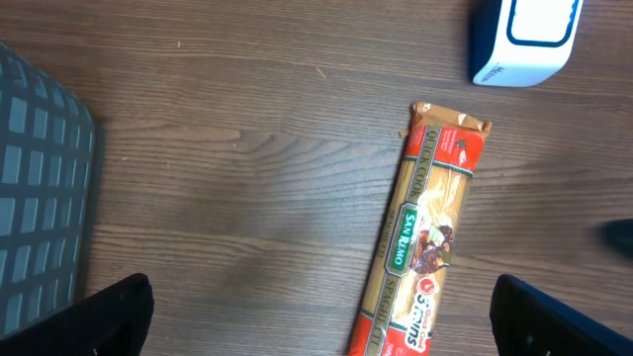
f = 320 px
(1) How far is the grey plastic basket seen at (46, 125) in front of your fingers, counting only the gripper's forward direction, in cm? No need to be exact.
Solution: Approx. 19 centimetres.
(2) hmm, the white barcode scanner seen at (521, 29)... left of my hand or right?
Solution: Going by the photo, right.
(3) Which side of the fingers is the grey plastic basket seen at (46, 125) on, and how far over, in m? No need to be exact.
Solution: Probably 0.23 metres left.
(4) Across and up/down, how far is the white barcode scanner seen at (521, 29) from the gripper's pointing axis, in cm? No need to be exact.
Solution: It's 22 centimetres right and 7 centimetres up.
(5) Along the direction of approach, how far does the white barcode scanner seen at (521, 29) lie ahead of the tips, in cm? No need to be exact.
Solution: It's 31 centimetres.
